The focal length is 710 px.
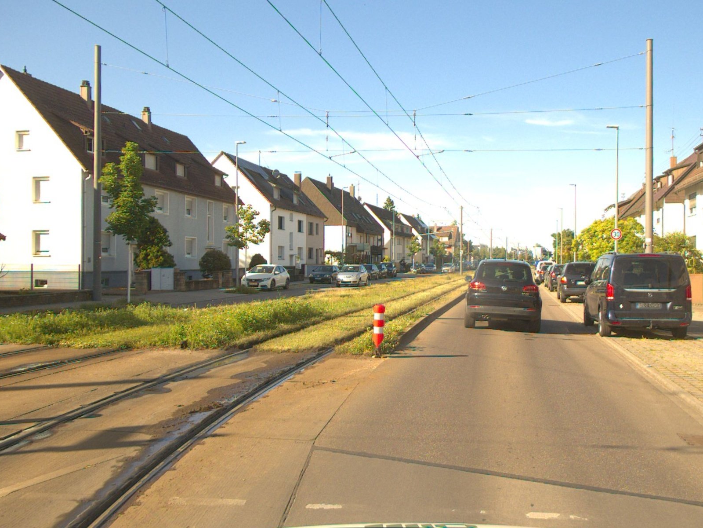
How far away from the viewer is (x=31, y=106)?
39.8 m

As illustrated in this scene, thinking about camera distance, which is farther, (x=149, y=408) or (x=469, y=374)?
(x=469, y=374)

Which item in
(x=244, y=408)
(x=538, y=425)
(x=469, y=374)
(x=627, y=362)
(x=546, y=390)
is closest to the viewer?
(x=538, y=425)

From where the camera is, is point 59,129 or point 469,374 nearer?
point 469,374

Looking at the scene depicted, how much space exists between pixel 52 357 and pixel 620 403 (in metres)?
8.46

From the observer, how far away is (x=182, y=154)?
190ft

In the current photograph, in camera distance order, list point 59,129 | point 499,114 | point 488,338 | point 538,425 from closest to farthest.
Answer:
point 538,425, point 488,338, point 499,114, point 59,129

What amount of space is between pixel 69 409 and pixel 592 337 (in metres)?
12.3

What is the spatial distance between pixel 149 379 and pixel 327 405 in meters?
2.85

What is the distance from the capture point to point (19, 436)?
6256 millimetres

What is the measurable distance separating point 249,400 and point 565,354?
693 centimetres

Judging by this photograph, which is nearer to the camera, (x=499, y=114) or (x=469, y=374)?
(x=469, y=374)

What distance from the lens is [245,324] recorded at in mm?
14163

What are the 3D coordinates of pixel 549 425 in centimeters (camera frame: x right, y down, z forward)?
(197, 153, 697)

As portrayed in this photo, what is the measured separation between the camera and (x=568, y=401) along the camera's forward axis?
8.30 metres

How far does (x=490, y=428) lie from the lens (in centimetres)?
677

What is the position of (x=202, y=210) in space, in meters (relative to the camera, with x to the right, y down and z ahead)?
(-11.25, -3.88, 54.07)

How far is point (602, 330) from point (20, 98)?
117 ft

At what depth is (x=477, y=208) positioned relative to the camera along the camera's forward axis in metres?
75.0

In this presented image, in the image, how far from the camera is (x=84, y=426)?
6597 millimetres

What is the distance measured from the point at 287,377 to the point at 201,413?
8.11ft

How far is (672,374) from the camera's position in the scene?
34.2 ft

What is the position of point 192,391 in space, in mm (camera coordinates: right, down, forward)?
(-1839, 1411, 8331)
